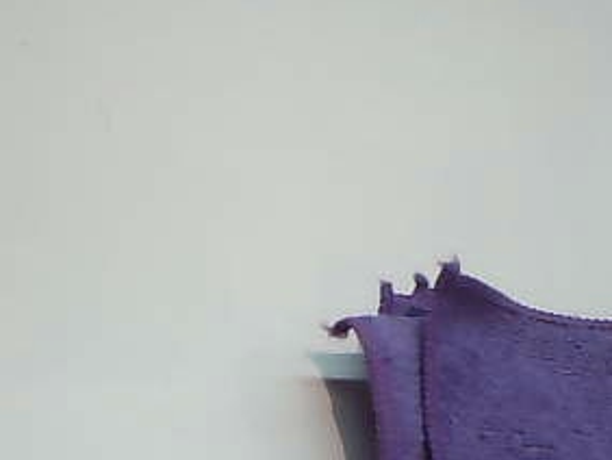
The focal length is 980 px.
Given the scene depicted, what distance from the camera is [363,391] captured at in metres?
0.285

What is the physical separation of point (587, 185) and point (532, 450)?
0.541 ft

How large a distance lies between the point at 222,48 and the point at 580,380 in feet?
0.685

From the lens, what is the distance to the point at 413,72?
44.2 cm

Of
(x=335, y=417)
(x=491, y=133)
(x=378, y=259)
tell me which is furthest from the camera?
(x=491, y=133)

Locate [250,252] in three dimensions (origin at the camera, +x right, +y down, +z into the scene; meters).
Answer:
(-0.018, 0.007, 0.319)

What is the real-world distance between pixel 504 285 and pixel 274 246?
0.262 feet

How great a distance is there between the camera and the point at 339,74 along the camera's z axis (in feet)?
1.393

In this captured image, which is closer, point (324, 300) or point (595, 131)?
point (324, 300)

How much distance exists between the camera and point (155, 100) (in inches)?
14.75

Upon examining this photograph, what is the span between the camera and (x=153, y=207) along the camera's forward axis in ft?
1.065

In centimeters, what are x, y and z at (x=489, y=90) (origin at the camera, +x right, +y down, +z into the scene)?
(8.3, -6.3, 44.6)

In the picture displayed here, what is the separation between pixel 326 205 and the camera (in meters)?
0.348

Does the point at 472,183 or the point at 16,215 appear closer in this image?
the point at 16,215

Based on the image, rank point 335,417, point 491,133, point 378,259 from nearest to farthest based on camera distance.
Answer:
point 335,417, point 378,259, point 491,133

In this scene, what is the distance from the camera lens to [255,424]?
265 mm

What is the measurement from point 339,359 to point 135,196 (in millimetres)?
90

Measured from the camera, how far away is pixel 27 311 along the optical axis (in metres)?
0.275

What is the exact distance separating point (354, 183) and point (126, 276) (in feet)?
0.340

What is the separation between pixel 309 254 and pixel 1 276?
9.9 cm

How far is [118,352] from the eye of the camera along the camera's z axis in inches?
10.71

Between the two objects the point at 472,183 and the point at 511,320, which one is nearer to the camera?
the point at 511,320

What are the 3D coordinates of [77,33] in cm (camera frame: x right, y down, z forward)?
(-9.4, -8.1, 39.9)
